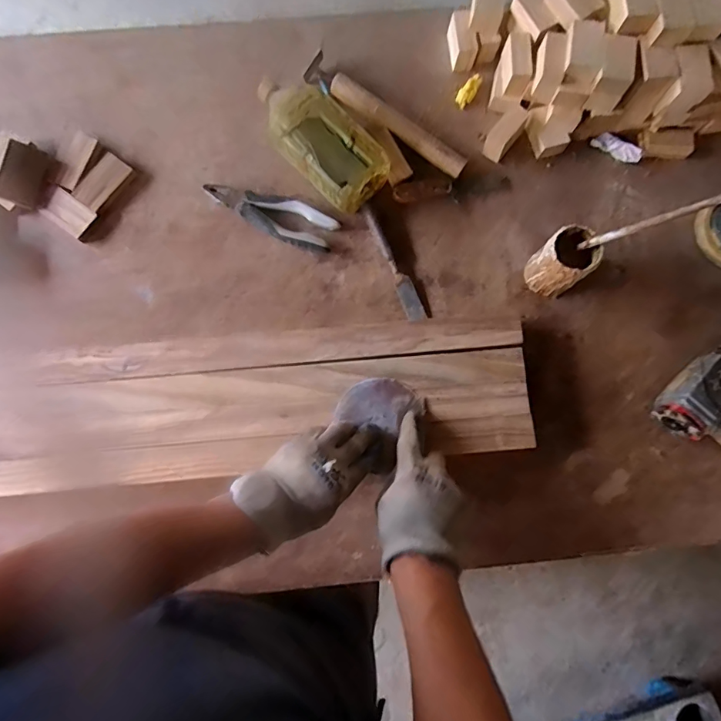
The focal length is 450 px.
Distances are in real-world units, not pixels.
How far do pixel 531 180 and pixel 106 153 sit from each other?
612mm

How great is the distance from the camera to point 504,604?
124.7 centimetres

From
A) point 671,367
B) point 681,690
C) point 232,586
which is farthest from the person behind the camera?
point 681,690

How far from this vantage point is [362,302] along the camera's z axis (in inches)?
24.74

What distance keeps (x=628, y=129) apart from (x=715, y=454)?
0.465 m

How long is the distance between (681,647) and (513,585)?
1.476 feet

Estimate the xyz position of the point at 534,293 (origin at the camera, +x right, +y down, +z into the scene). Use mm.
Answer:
(243, -93, 627)

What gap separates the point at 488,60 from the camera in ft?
2.147

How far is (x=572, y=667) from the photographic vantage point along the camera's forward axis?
4.104 feet

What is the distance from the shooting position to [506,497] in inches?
22.46

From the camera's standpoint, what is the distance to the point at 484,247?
25.03 inches

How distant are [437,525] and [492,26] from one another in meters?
0.664

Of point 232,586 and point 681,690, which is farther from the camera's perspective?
point 681,690

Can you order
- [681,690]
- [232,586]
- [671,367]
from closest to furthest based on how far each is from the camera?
[232,586] → [671,367] → [681,690]

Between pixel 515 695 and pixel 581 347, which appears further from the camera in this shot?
pixel 515 695

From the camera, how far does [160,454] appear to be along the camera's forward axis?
0.555 m

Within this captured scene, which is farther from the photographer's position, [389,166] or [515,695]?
[515,695]

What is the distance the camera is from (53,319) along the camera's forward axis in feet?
2.083

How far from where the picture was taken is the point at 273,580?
56.3cm

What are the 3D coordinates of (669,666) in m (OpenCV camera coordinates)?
(0.824, 0.816, 1.195)

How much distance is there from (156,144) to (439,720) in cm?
76.4

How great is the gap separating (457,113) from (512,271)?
0.820ft

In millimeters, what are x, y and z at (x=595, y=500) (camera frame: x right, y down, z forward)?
(304, 181, 580)
